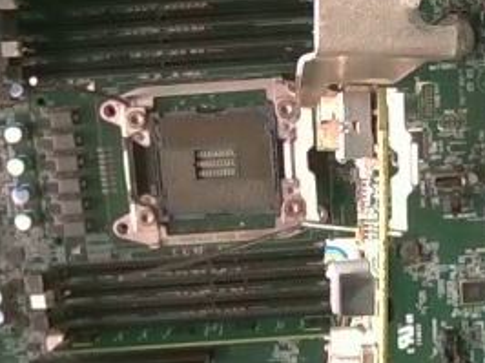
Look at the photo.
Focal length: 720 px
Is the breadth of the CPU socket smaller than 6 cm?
No.
